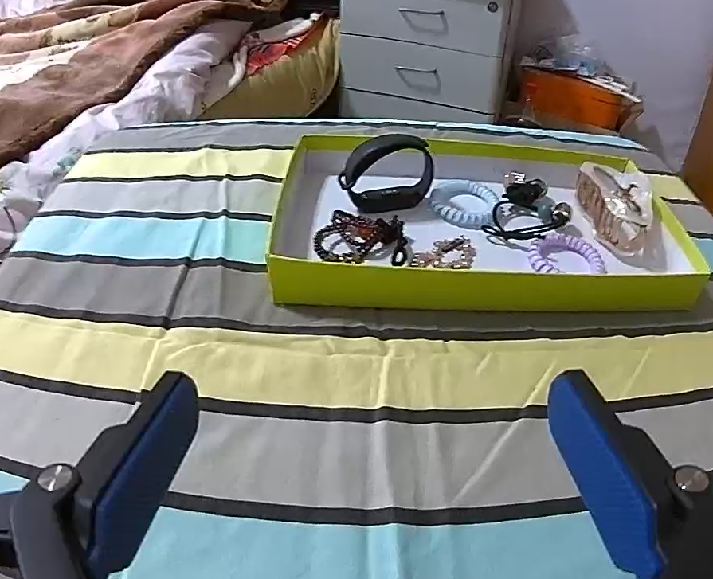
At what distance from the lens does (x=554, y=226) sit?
308 mm

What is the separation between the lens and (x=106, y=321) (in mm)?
259

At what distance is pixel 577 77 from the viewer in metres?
1.140

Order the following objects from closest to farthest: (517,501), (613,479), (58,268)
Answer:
(613,479), (517,501), (58,268)

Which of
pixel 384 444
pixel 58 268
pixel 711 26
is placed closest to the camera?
pixel 384 444

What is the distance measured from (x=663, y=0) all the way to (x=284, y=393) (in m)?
1.496

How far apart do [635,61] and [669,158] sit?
346mm

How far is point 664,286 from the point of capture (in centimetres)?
25.9

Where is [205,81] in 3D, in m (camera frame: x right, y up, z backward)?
(-0.275, 0.368, -0.795)

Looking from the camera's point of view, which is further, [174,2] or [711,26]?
[711,26]

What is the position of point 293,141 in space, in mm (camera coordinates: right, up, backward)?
(-57, 132, -422)

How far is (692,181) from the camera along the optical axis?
1.171 meters

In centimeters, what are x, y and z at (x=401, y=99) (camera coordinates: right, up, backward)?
(10.5, 44.8, -109.7)

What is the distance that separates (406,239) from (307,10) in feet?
3.395

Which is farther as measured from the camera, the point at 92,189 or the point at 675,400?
the point at 92,189

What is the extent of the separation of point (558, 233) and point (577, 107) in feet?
3.401

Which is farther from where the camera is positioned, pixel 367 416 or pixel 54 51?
pixel 54 51

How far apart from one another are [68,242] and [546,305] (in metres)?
0.324

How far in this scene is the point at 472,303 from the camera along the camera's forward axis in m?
0.271

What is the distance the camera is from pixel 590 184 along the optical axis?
0.331 m

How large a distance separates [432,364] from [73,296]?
220mm

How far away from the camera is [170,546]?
0.173 m

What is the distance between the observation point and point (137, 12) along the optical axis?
3.014ft
